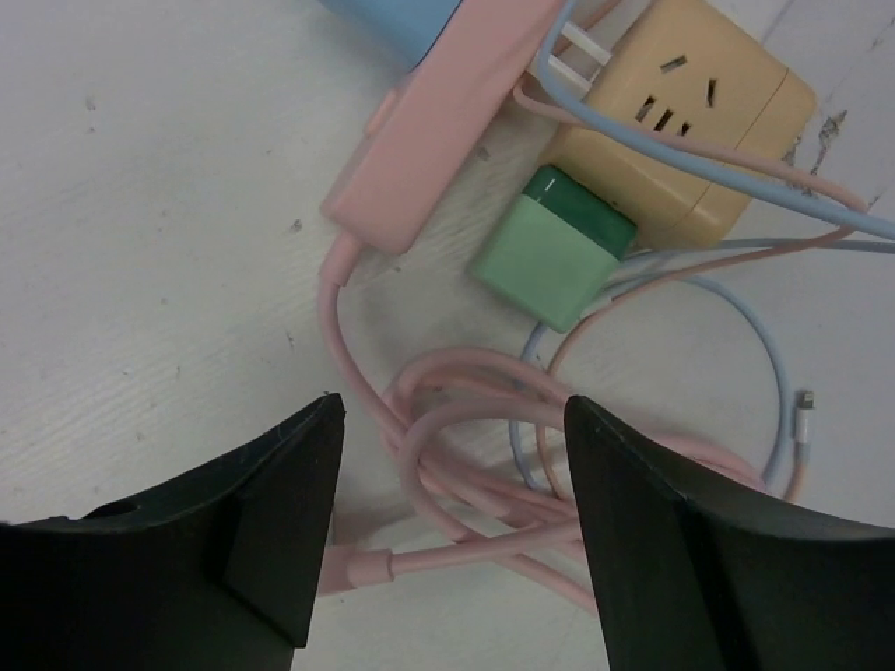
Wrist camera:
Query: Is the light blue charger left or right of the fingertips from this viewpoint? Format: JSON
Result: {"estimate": "left"}
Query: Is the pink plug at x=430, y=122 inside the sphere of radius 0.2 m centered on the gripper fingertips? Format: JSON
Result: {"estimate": true}
